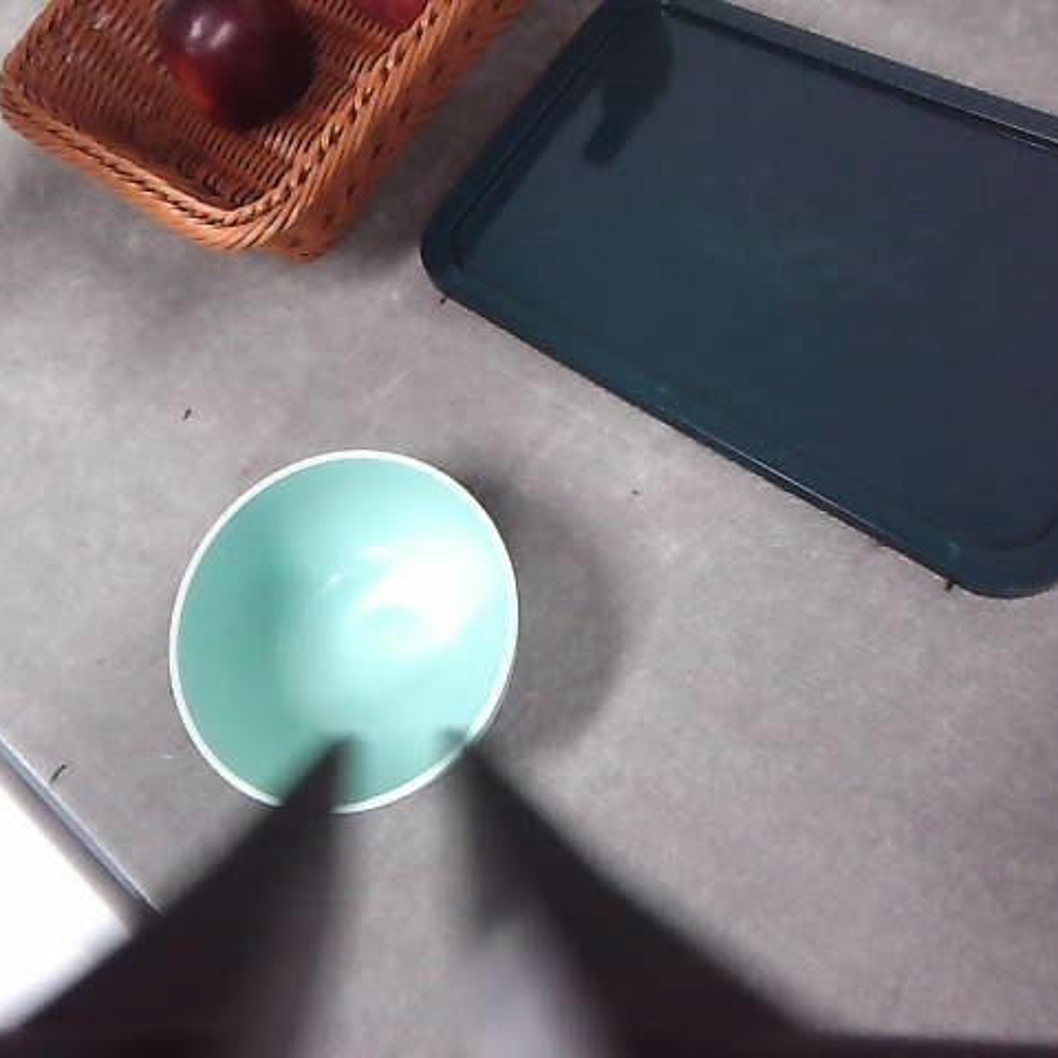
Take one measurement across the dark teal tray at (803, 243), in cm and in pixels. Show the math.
True span ≈ 16.4 cm
Edges: (723, 450), (933, 77)
Span in the image = √((933 - 723)² + (450 - 77)²) = 428 px
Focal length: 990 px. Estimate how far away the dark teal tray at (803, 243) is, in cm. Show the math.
Depth = focal length × true span / span in the image = 990 × 16.4 / 428 = 37.9 cm
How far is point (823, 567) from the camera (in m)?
0.330
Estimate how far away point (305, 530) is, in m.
0.366
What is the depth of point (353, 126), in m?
0.380
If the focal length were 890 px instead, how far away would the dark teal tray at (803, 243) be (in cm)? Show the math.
Depth = focal length × true span / span in the image = 890 × 16.4 / 428 = 34.1 cm
